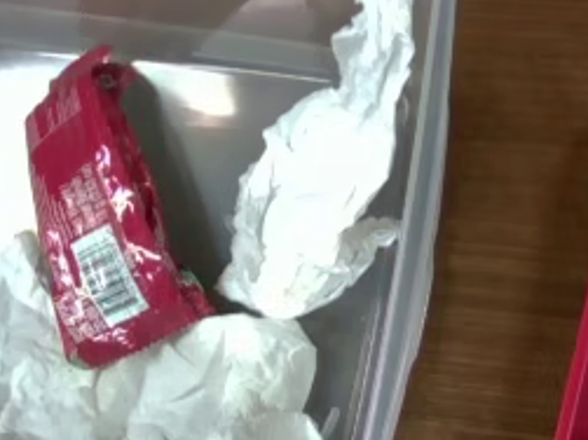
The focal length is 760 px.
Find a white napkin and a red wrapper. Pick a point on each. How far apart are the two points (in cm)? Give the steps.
White napkin: at (301, 242), depth ≈ 25.5 cm
Red wrapper: at (130, 300), depth ≈ 26.3 cm
Gap in the image plane ≈ 6.2 cm
Depth gap = 26.3 - 25.5 = 0.8 cm
Distance = √(gap in the image plane² + depth gap²) = √(6.2² + 0.8²) = 6.3 cm
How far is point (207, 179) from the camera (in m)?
0.30
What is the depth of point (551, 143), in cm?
29.0
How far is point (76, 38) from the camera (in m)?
0.31
